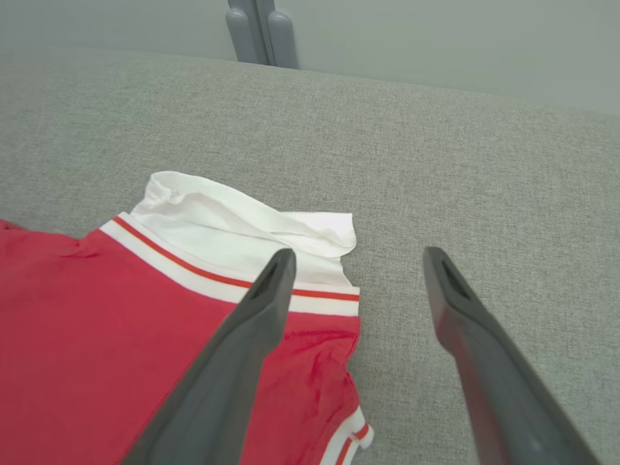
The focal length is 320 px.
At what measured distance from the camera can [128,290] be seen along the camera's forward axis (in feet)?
0.657

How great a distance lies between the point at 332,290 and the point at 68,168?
0.208 meters

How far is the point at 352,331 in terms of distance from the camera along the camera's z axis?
0.174 metres

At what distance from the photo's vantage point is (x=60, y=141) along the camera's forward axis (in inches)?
10.03

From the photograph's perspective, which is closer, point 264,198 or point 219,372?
point 219,372

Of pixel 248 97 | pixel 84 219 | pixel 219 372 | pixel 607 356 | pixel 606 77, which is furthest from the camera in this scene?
pixel 606 77

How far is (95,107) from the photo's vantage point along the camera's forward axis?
10.64 inches

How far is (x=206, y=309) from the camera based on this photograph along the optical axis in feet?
0.629

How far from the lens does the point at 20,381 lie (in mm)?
183

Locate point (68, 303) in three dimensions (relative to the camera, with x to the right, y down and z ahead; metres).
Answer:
(-0.140, 0.041, 0.200)

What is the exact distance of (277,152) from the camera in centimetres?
24.2

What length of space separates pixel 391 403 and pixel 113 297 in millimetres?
171

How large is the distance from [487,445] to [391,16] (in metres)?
0.562

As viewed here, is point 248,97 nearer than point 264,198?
No

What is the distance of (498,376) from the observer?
0.061m

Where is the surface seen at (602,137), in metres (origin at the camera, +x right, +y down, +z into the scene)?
(0.255, -0.084, 0.247)

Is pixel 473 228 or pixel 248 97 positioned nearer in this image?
pixel 473 228

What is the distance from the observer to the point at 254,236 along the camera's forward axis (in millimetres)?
203

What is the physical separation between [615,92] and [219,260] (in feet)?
2.257

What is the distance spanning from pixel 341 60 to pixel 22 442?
23.83 inches

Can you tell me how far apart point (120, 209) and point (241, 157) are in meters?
0.087

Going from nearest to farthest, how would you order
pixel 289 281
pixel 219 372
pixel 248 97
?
pixel 219 372 → pixel 289 281 → pixel 248 97

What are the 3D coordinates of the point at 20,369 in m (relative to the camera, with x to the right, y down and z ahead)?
(-0.157, 0.074, 0.185)
